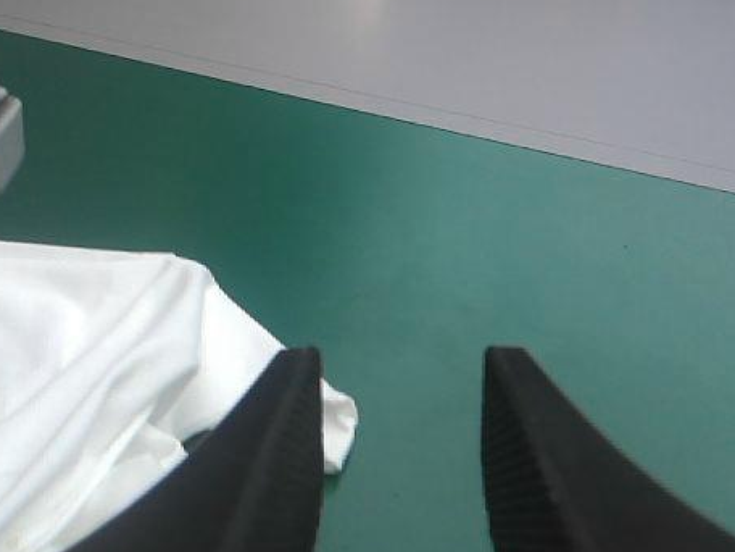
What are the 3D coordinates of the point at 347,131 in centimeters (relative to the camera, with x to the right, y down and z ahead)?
(-1.8, -12.7, 69.5)

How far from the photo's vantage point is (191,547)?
0.240 ft

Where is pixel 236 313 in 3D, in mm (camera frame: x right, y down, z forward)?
(-80, 23, 494)

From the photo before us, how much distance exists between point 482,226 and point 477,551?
271 mm

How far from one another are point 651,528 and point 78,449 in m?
0.376

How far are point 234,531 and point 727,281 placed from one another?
0.574 m

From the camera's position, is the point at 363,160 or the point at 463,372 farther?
the point at 363,160

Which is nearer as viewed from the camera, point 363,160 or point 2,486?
point 2,486

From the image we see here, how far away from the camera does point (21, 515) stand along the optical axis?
376 millimetres

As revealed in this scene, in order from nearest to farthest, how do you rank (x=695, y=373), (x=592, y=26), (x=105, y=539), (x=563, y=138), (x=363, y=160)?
1. (x=105, y=539)
2. (x=695, y=373)
3. (x=363, y=160)
4. (x=563, y=138)
5. (x=592, y=26)

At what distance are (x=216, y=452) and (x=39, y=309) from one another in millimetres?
423

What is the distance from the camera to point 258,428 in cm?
9.6

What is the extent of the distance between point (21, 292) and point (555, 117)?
7.726ft

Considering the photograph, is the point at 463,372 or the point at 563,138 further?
the point at 563,138

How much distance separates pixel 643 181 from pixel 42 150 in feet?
1.621

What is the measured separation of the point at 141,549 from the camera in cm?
7.3

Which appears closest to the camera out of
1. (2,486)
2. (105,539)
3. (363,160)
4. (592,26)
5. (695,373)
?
(105,539)

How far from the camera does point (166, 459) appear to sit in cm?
40.8

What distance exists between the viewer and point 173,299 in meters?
0.498

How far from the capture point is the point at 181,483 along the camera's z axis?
0.086 metres

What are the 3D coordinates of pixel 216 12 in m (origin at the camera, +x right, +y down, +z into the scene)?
(-0.584, -1.018, 3.017)

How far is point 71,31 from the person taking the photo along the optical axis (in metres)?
2.730

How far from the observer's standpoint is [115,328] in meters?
0.473
